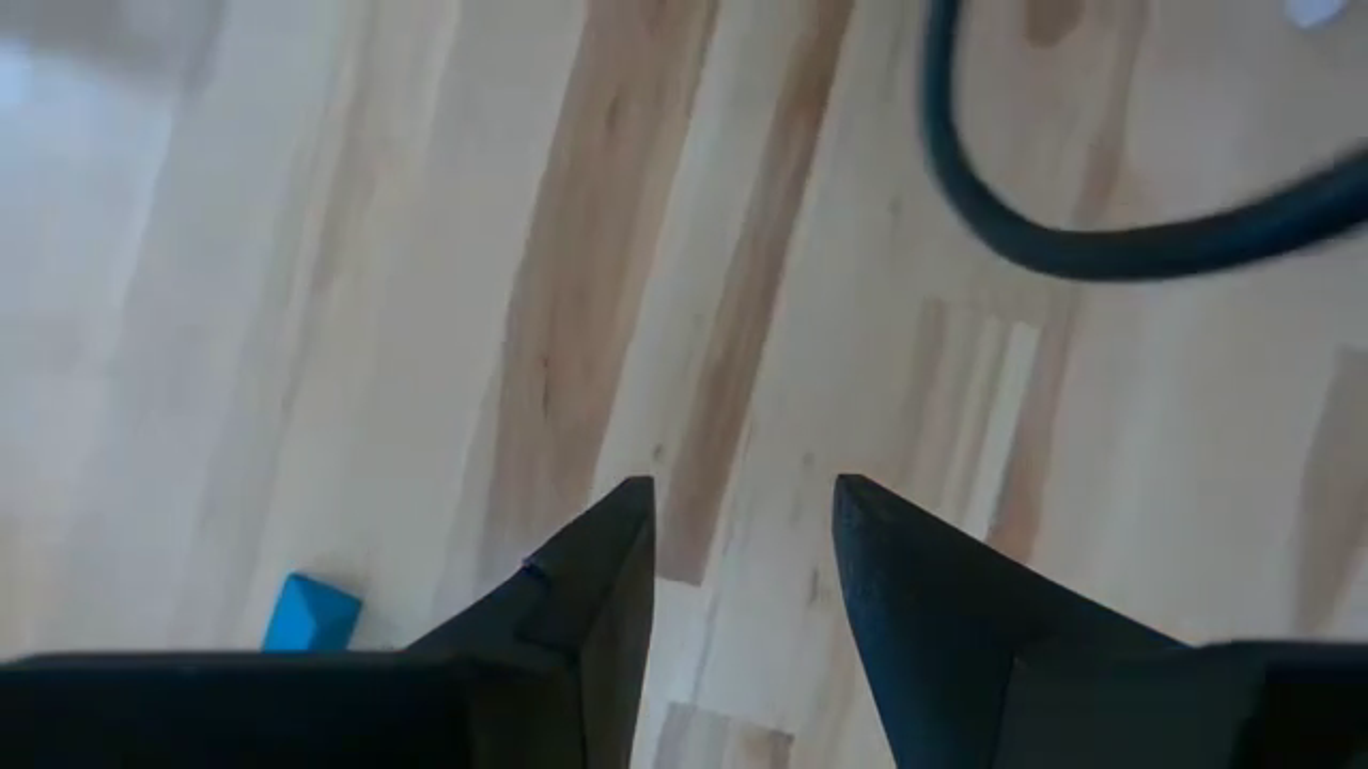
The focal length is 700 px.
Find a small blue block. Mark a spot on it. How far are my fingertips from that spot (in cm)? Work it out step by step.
Where the fingertips would meet: pixel (753, 511), depth ≈ 11.0 cm
Small blue block: pixel (315, 616), depth ≈ 22.1 cm
Forward = object depth − fingertip depth = 22.1 − 11.0 = 11.1 cm
Right of the fingertips ≈ -13.0 cm
Down from the fingertips ≈ 5.4 cm
Total distance = √(forward² + right² + down²) = √(11.1² + (-13.0)² + 5.4²) = 17.9 cm
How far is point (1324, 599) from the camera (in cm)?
22.7
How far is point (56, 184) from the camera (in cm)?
24.6
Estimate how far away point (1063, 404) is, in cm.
23.1
